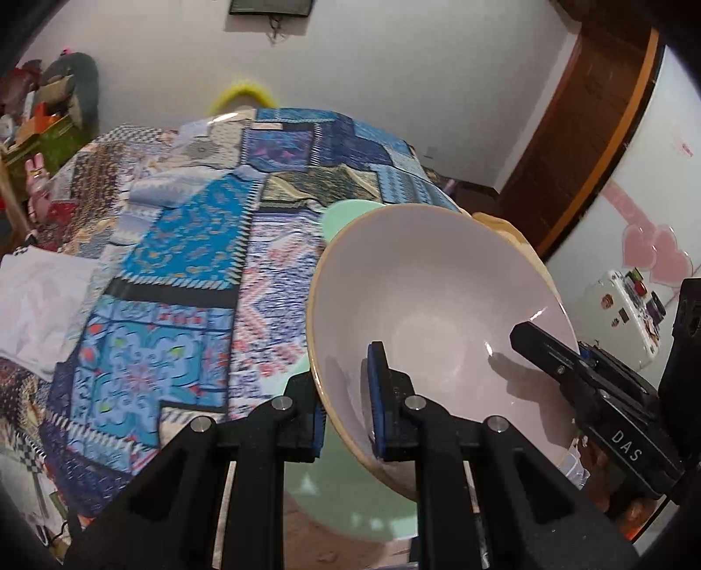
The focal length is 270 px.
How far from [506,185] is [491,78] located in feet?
3.27

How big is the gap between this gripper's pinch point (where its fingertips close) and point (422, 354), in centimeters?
4.2

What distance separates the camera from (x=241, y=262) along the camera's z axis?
329 millimetres

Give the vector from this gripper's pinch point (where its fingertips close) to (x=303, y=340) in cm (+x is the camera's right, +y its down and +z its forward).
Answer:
(-4.6, 2.2, 12.7)

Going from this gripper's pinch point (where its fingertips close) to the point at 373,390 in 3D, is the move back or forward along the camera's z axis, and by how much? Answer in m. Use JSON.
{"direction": "back", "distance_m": 0.045}

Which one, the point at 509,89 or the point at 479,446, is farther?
the point at 509,89

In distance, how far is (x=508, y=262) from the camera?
0.501 ft

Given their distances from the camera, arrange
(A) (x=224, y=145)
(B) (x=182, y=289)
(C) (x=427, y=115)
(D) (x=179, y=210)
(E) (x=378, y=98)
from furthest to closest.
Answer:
1. (C) (x=427, y=115)
2. (E) (x=378, y=98)
3. (A) (x=224, y=145)
4. (D) (x=179, y=210)
5. (B) (x=182, y=289)

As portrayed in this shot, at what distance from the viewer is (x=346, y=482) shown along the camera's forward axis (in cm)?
17.0

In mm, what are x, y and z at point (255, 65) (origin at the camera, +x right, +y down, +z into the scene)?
(-488, -1108, 972)

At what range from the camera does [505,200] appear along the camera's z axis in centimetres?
201.9

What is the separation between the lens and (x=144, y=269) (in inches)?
10.81

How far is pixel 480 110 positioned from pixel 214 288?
203.3 cm

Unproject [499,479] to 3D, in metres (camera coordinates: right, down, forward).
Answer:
(0.036, 0.048, 0.045)

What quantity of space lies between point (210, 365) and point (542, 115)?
8.304 feet

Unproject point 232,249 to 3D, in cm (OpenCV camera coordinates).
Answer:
(-16.1, -4.5, 33.8)

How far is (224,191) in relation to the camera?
0.41 metres

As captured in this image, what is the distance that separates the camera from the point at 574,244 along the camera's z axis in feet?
3.32

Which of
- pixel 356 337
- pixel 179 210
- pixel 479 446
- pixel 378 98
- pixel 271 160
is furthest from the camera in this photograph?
pixel 378 98

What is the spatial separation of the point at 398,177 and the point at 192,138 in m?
0.58

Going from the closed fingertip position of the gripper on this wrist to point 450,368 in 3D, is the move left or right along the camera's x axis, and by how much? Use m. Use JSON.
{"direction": "right", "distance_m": 0.058}

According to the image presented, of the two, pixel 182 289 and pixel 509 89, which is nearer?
pixel 182 289

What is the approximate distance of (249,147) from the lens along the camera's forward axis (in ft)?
1.94

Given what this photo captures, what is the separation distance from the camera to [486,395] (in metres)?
0.14

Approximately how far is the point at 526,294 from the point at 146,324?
0.35m

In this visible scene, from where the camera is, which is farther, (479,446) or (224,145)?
(224,145)

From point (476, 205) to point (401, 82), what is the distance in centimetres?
117.5
